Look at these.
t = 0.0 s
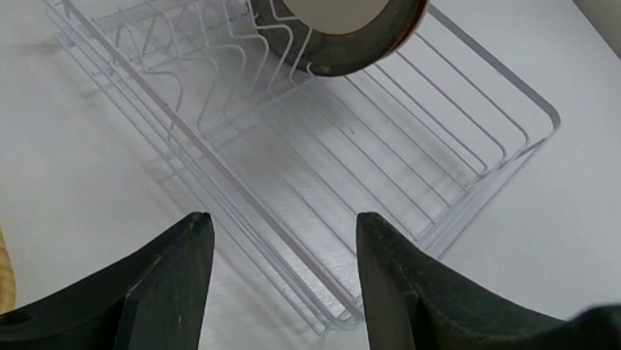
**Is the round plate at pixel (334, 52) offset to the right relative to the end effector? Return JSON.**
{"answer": true}

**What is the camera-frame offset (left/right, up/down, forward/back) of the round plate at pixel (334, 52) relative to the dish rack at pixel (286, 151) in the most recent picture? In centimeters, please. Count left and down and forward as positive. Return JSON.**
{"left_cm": -4.7, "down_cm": -9.4, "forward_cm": -1.5}

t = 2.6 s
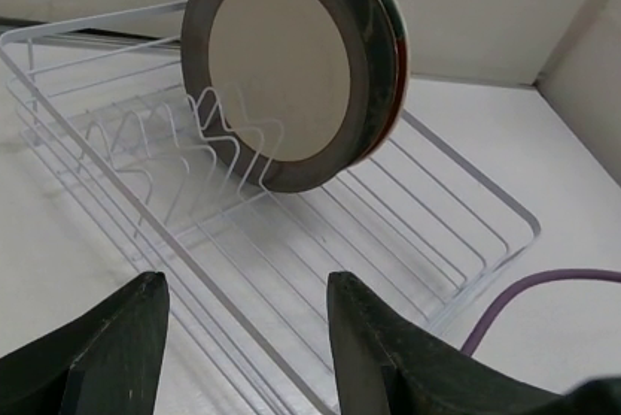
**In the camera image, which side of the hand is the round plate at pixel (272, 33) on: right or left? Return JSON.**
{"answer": "right"}

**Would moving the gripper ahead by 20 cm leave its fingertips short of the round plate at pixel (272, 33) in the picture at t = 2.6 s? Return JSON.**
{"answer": true}

